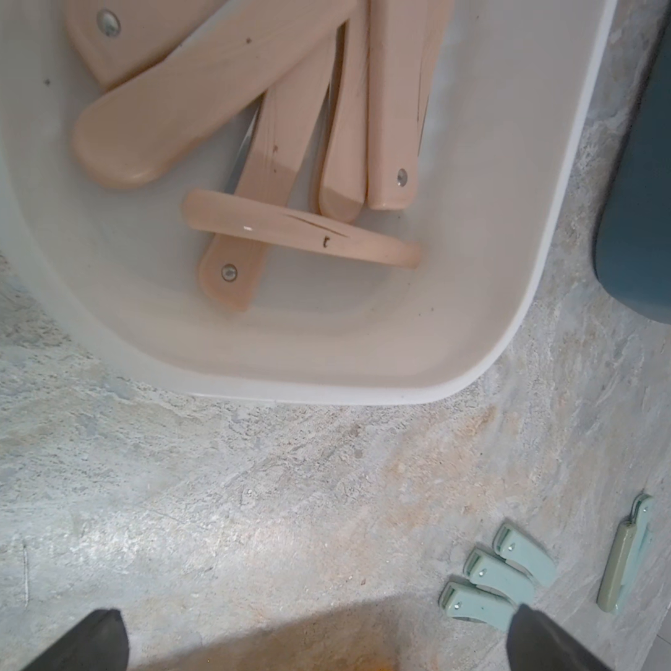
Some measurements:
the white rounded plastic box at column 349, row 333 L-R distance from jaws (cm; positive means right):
+1.3
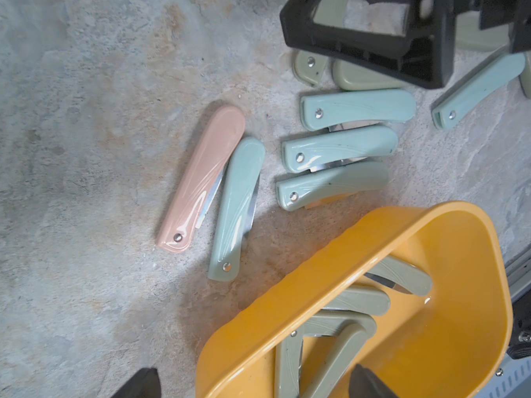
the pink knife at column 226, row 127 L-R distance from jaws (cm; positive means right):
-2.0
